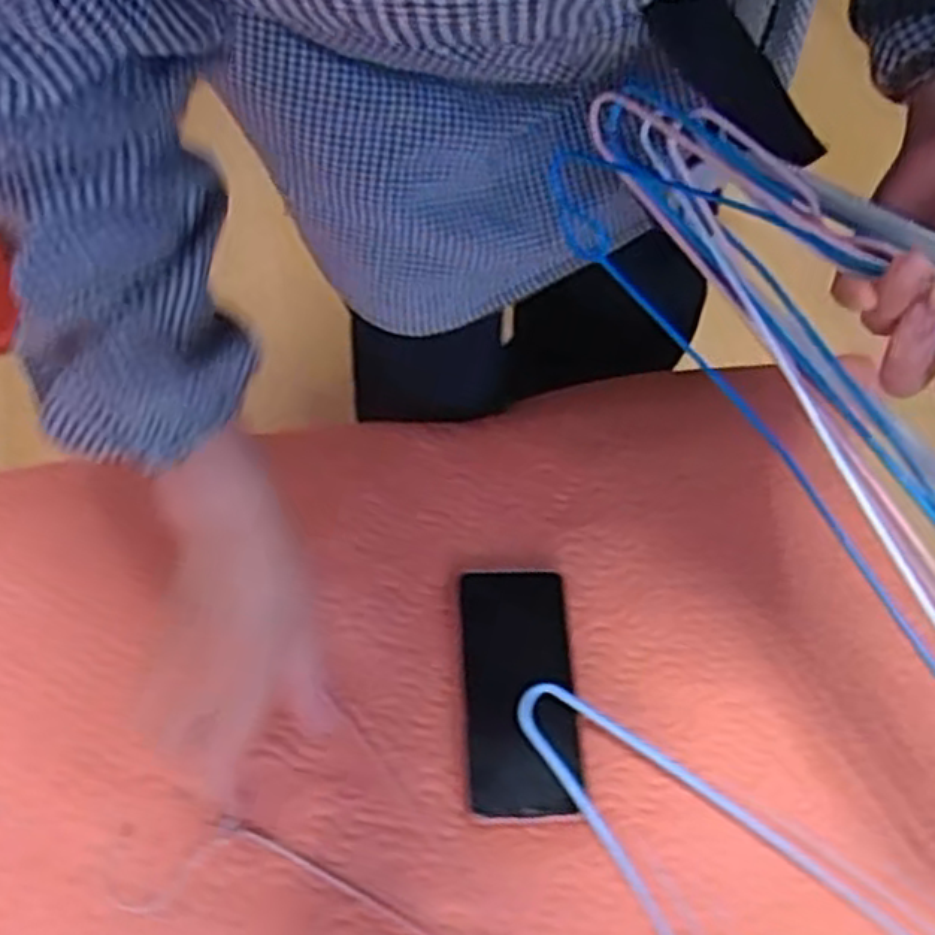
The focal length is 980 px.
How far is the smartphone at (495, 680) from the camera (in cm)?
62.0
